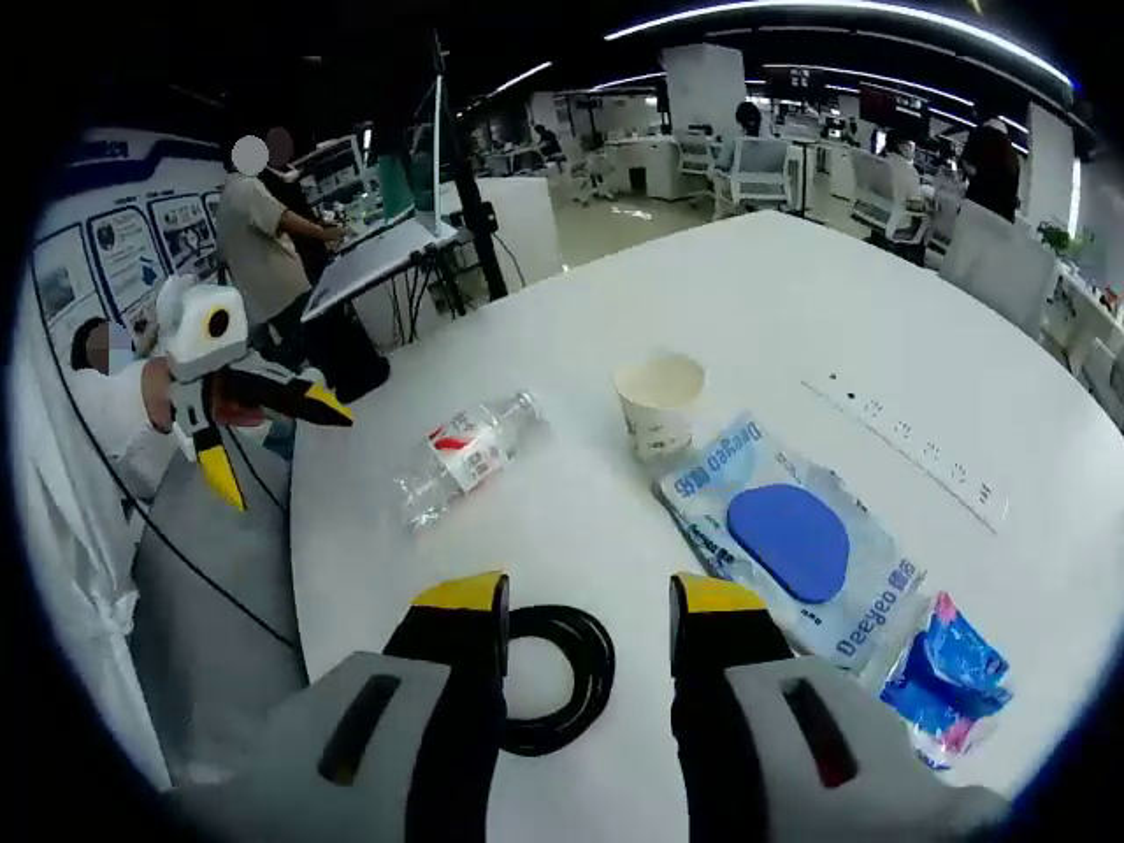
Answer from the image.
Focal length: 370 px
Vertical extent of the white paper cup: 7.7cm
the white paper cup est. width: 5.8cm
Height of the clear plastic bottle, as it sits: 5.4cm
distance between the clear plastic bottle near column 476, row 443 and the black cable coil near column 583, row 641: 17.6cm
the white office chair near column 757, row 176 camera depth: 208.5cm
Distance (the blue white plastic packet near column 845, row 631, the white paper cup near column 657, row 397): 21.9cm
